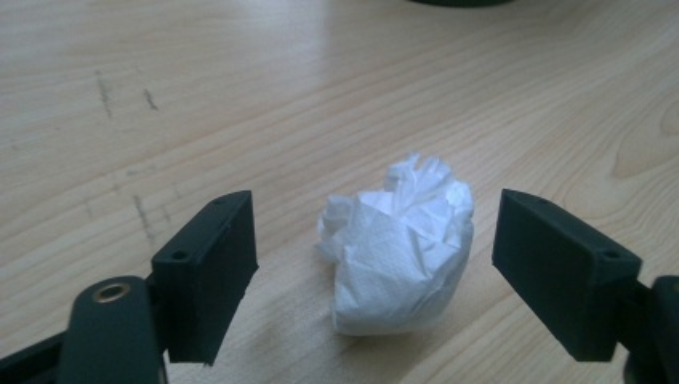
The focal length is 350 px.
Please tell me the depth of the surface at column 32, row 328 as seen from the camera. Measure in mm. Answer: 126 millimeters
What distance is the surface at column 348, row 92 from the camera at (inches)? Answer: 8.4 inches
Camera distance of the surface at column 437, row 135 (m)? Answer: 0.197 meters
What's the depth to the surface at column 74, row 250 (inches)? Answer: 5.6 inches
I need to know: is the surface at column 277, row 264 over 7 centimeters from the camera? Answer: yes
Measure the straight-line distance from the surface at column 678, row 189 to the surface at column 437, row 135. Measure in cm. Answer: 13.2 centimeters
